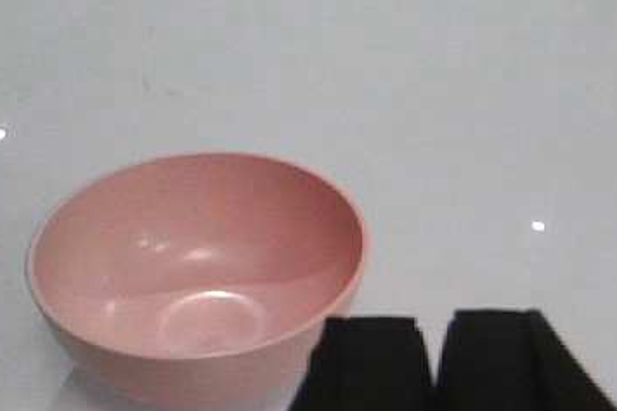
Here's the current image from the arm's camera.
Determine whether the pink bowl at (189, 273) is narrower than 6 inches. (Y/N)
Y
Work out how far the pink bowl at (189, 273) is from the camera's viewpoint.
Roughly 40.0 centimetres.
